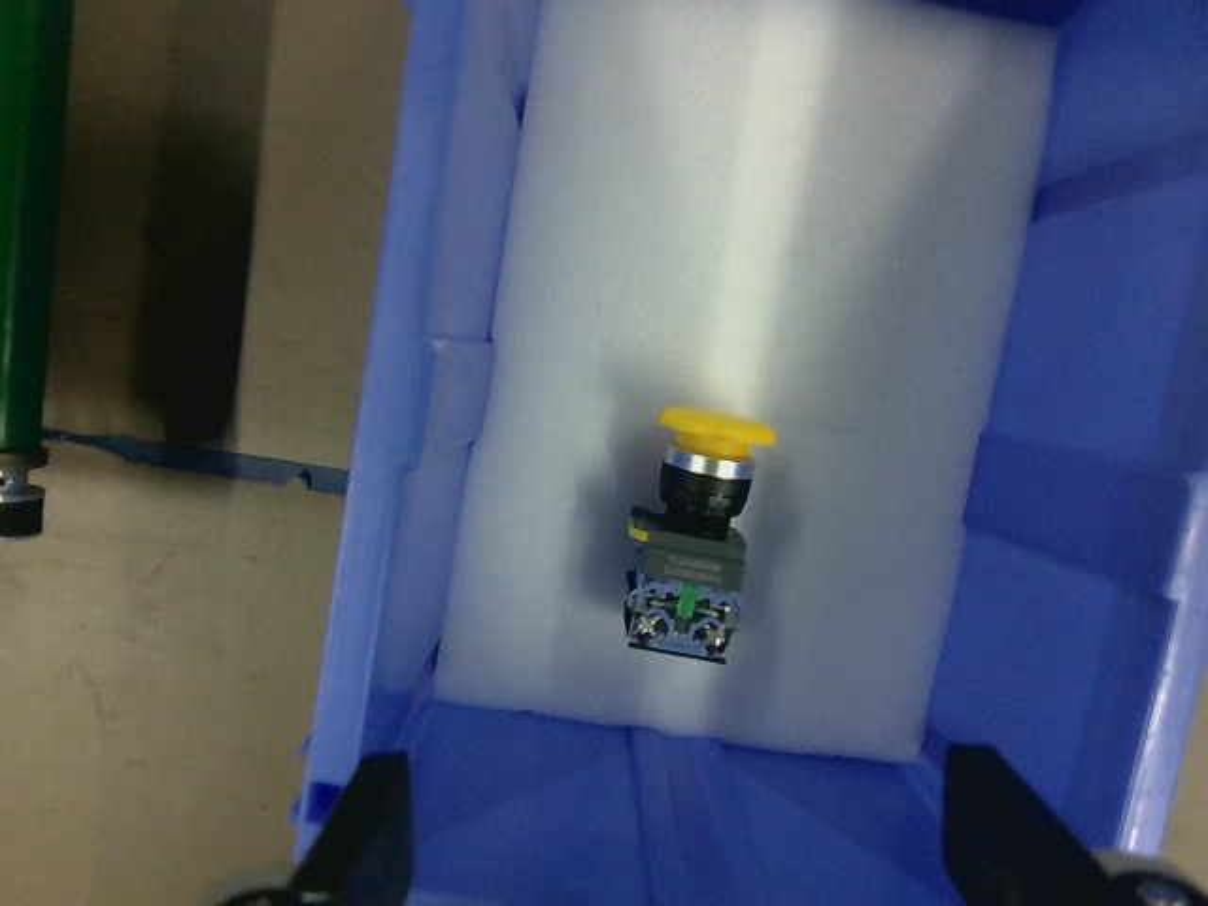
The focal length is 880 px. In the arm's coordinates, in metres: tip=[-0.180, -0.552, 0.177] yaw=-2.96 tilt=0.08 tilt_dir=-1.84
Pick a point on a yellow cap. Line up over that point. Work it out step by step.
Yellow cap: pixel (706, 433)
Where the gripper would land: (636, 625)
Error right in the image ≈ 0.022 m
Error up in the image ≈ 0.061 m
Image right, in the arm's axes = (cos(yaw), sin(yaw)) = (cos(-2.96), sin(-2.96)) = (-0.984, -0.181)
Image up, in the arm's axes = (-sin(yaw), cos(yaw)) = (0.181, -0.984)
Move = error right · image right + error up · image up = 0.022 · (-0.984, -0.181) + 0.061 · (0.181, -0.984) = (-0.011, -0.064) m
Goal = tip + move = (-0.180, -0.552) + (-0.011, -0.064) = (-0.191, -0.616) m
Distance to move = √((-0.011)² + (-0.064)²) = 0.065 m
Lined up to begin with (within 0.02 m)? 0.065 ≥ 0.02, so no
